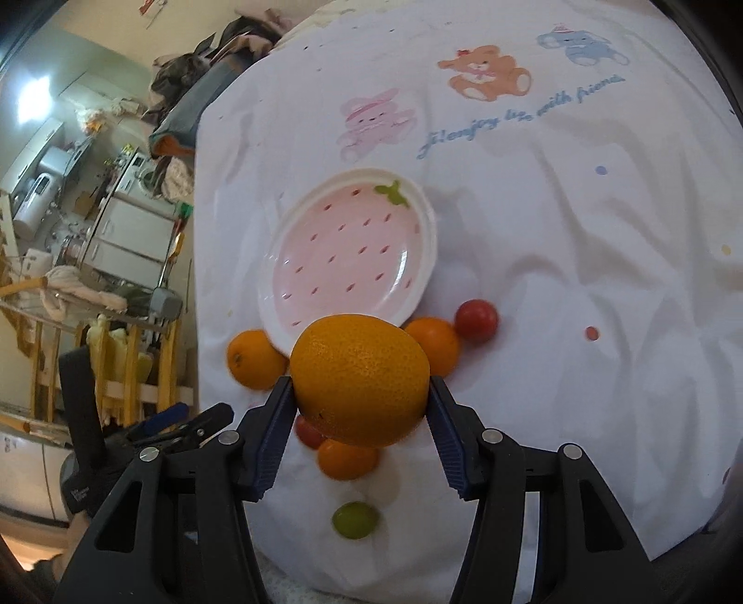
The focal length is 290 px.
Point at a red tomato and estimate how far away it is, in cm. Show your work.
Position in the image: (475, 321)
Edge pixels: (470, 344), (482, 299)
Size in the image = sqrt((482 - 470)**2 + (344 - 299)**2) = 47 px
Real size ~ 3.0 cm
Distance from the camera = focal length * real size / size in the image = 290 * 3.0 / 47 = 18.5 cm
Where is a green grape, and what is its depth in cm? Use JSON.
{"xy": [354, 519], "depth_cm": 16.3}
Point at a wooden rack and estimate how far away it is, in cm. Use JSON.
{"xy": [132, 371], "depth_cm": 117.5}
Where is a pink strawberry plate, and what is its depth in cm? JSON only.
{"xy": [423, 260], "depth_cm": 21.6}
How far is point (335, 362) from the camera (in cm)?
10.3
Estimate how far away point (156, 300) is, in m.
1.64
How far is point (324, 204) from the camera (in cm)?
30.1
